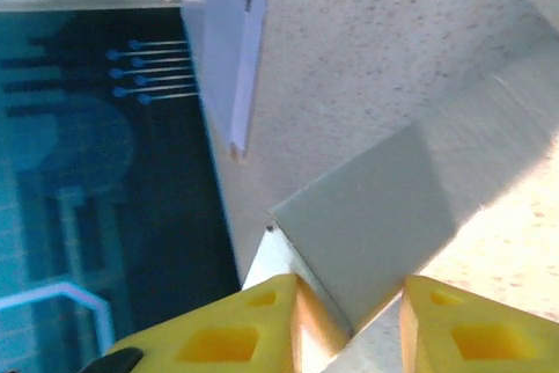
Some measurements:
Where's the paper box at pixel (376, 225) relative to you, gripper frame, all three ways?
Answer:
0.004 metres right / 0.015 metres up / 0.006 metres forward
